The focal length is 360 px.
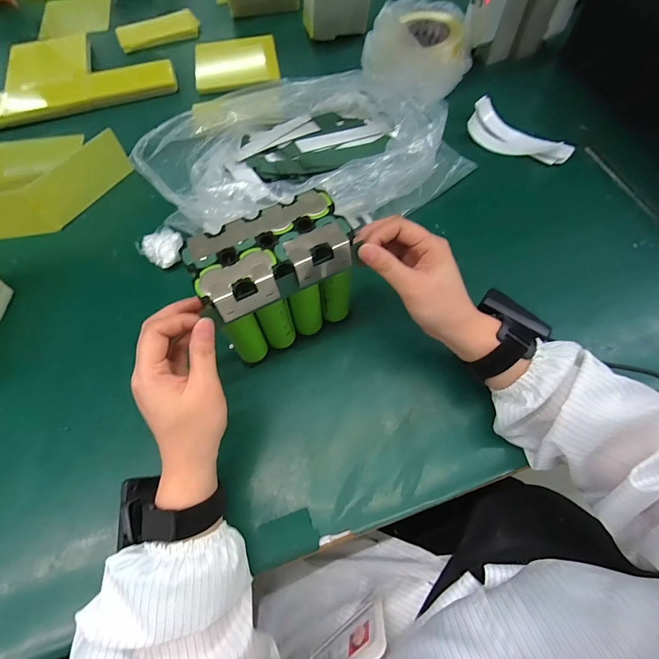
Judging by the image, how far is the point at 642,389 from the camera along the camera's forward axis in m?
0.315

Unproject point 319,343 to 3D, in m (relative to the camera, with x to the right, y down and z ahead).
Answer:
(-0.012, 0.016, 0.413)

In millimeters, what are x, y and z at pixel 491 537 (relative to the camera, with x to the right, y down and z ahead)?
(166, 213, 371)

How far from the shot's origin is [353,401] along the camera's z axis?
38.3 cm

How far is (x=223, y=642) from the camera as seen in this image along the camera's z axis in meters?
0.268

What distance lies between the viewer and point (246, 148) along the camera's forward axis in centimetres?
48.5

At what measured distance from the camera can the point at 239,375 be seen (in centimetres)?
40.1

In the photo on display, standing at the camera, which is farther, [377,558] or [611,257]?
[611,257]

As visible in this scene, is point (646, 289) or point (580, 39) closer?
point (646, 289)

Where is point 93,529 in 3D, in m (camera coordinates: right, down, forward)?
(-0.220, 0.187, 0.339)

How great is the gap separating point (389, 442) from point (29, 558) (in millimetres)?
350

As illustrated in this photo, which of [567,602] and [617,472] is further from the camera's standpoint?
[617,472]

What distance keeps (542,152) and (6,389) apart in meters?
0.743

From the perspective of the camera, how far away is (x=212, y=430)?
0.287 m

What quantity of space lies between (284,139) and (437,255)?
321mm

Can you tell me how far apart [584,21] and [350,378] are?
0.851 m

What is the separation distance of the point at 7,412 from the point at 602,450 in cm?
58.8

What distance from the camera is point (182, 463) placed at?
0.276 m

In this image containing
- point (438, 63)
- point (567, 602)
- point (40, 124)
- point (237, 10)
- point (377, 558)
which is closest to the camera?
point (567, 602)

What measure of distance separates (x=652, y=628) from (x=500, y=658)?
0.085m

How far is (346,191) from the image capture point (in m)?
0.417

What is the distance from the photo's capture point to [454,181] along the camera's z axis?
0.500 metres

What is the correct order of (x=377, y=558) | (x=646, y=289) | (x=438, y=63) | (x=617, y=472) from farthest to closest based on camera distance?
(x=438, y=63), (x=646, y=289), (x=377, y=558), (x=617, y=472)
